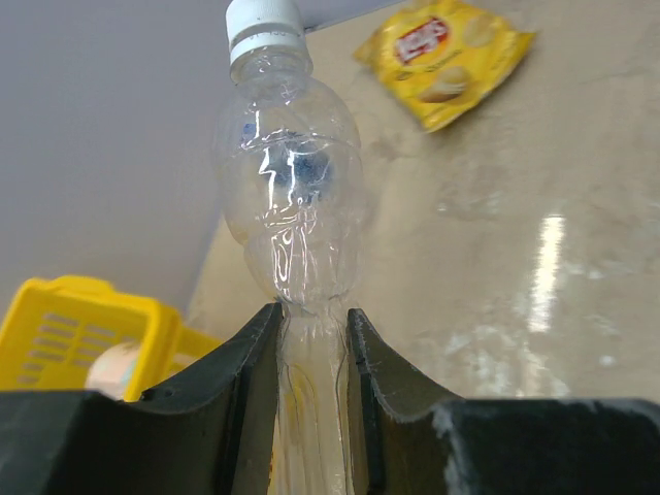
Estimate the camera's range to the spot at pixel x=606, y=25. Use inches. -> Its depth is about 17.6in.
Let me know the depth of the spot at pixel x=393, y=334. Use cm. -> The camera is 45.8cm from the spot at pixel x=393, y=334.
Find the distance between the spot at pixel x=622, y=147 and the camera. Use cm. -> That's 39.2cm.
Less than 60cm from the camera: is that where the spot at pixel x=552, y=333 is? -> Yep.
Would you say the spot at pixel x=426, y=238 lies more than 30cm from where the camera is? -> Yep.
